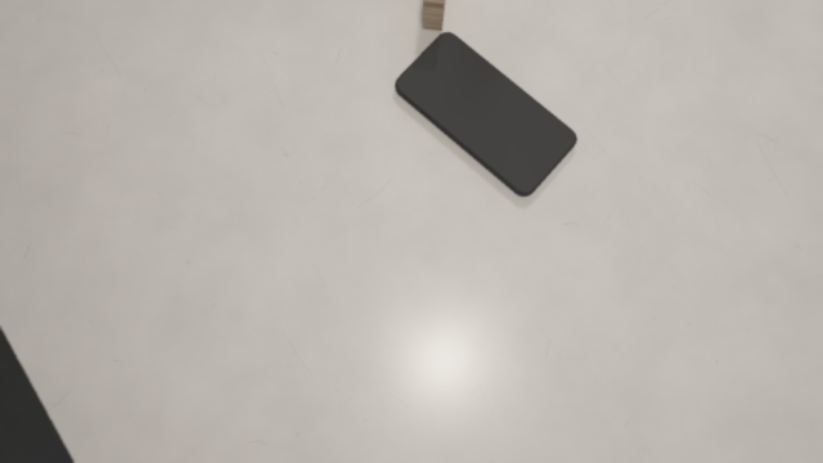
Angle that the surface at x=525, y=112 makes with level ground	0°
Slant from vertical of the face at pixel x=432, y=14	0°
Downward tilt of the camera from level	78°
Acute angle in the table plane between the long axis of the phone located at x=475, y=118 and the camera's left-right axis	42°
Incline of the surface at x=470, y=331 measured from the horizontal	0°
